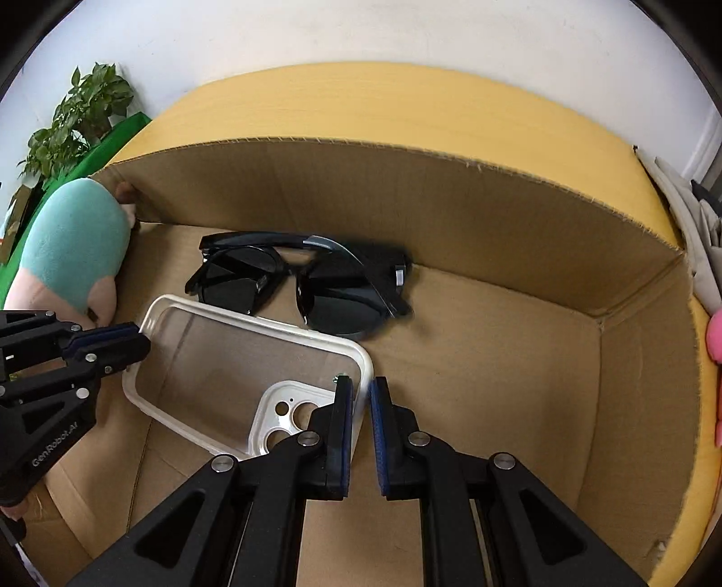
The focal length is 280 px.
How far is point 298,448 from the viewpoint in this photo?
0.228ft

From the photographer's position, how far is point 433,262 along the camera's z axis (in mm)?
152

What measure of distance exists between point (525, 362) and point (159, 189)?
270 millimetres

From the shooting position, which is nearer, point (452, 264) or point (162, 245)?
point (452, 264)

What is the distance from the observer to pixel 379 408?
9.3 cm

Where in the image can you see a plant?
[77,122]

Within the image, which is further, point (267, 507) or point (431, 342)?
point (431, 342)

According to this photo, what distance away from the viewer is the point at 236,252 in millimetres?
161

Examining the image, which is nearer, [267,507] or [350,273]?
[267,507]

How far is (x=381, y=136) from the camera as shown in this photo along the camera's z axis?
0.10 meters

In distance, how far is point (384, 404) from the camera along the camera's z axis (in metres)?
0.09

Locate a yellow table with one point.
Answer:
(361, 104)

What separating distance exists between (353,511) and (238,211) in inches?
7.15

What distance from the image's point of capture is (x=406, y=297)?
0.500 feet

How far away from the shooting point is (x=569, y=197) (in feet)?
0.27

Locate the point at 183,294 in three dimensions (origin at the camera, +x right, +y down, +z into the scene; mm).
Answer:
(-120, -12, 166)

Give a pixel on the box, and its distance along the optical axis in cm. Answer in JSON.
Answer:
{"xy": [406, 181], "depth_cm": 10.7}

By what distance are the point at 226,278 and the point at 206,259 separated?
21 millimetres

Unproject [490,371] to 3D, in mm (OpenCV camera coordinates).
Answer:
(70, 32, 131)

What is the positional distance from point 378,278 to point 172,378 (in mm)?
139
